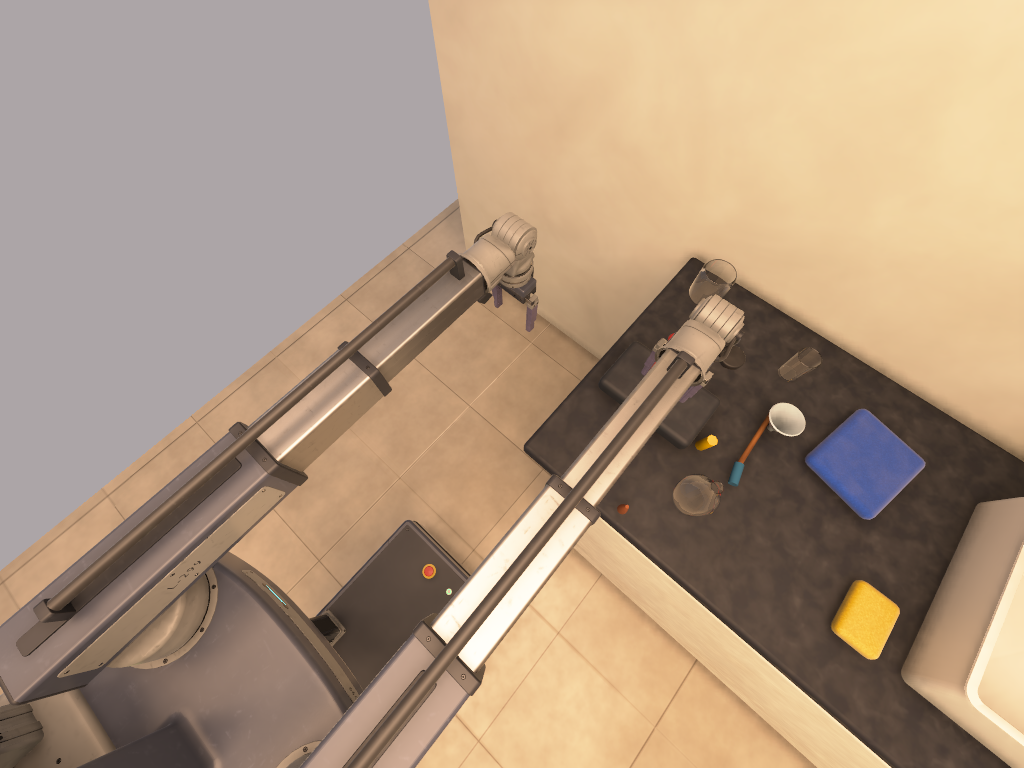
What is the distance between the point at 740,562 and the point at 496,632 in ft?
2.354

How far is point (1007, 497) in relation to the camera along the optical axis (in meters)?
1.000

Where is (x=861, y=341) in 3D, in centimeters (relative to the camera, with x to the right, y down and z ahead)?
(89.2, -10.8, 110.5)

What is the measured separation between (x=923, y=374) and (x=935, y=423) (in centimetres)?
12.9

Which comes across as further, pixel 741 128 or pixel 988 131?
pixel 741 128

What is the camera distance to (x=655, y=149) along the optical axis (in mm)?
1116

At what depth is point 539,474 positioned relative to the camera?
75.48 inches

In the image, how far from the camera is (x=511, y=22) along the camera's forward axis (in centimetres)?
113.9

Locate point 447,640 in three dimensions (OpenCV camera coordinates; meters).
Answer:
(-0.069, 0.275, 0.464)

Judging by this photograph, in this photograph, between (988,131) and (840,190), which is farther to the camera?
(840,190)

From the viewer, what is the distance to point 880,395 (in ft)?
3.604

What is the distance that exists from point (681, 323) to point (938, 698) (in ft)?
2.964

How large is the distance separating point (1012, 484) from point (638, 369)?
35.38 inches

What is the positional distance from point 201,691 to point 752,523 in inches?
40.96

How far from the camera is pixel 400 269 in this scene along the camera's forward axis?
92.53 inches

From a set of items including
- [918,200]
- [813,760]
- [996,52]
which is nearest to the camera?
[996,52]

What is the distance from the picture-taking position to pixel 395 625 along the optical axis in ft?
4.799

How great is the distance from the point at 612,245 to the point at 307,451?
4.051ft

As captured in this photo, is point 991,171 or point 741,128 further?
point 741,128

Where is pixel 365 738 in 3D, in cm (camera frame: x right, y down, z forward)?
(-14.4, 34.8, 42.5)

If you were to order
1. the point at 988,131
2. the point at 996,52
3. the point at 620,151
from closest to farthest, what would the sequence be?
the point at 996,52 → the point at 988,131 → the point at 620,151

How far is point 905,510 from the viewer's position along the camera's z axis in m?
0.989

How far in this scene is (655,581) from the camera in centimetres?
111.4
